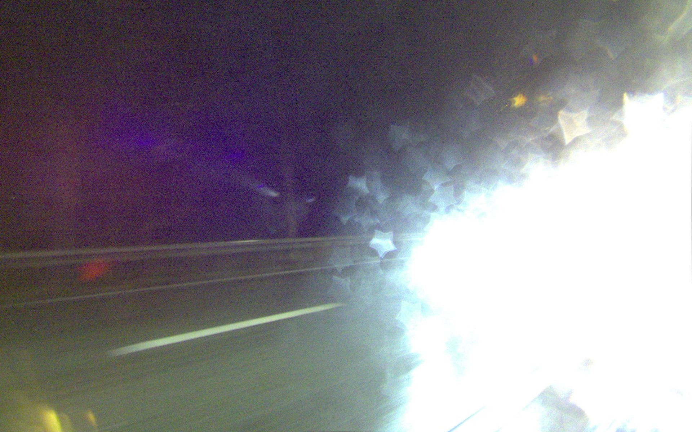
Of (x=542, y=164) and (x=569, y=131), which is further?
(x=542, y=164)

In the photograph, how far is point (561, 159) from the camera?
28095mm

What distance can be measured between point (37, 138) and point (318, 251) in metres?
8.86

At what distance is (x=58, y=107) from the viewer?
30.3 ft

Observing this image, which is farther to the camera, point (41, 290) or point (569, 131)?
point (569, 131)

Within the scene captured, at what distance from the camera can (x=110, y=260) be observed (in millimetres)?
7193

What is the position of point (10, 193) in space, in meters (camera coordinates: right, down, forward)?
(-10.13, -0.54, 10.97)

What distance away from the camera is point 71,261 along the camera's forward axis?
6.77 m

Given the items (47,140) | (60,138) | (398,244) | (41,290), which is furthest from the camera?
(398,244)

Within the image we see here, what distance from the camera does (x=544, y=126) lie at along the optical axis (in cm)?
2997

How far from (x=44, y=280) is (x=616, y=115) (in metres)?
33.9

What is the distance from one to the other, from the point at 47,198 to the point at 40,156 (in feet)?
6.37

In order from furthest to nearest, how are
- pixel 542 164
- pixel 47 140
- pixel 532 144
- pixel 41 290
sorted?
1. pixel 542 164
2. pixel 532 144
3. pixel 47 140
4. pixel 41 290

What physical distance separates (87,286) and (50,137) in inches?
178

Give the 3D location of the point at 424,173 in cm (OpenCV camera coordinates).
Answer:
(951, -419, 4078)

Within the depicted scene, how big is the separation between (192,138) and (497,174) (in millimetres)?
50141

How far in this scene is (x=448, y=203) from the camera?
22.2 metres

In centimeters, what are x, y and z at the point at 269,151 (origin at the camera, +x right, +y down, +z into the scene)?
(-557, -451, 2753)

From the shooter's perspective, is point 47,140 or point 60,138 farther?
point 60,138

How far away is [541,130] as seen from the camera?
30304 mm

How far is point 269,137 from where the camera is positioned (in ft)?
86.8

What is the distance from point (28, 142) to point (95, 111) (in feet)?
9.21

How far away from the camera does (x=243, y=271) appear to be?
8758 millimetres
